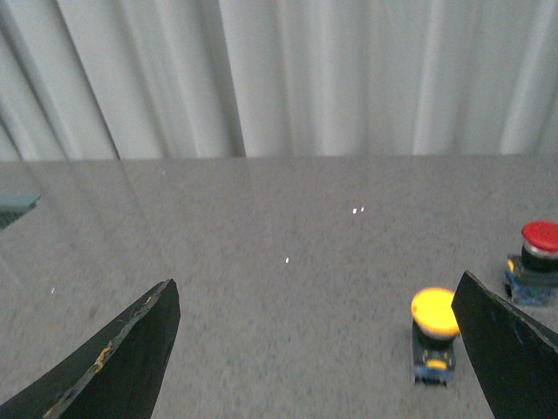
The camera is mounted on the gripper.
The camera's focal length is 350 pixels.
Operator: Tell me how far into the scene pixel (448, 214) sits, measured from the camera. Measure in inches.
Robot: about 17.8 inches
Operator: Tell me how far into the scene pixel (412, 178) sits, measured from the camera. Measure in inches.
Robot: about 21.3 inches
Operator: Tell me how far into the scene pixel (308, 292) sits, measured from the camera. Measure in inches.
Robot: about 14.6 inches
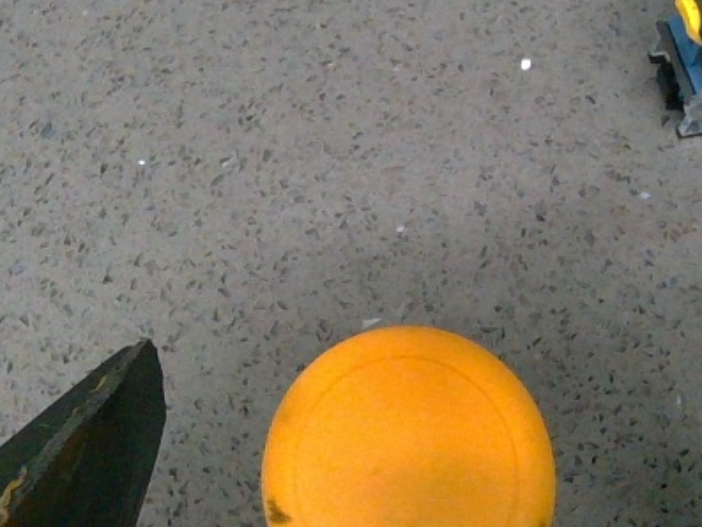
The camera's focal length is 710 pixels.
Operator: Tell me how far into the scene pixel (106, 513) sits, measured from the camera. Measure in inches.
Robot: about 3.4 inches
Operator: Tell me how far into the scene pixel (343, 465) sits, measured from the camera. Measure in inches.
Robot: about 3.6 inches
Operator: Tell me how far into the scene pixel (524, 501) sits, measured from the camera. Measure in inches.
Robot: about 3.5 inches
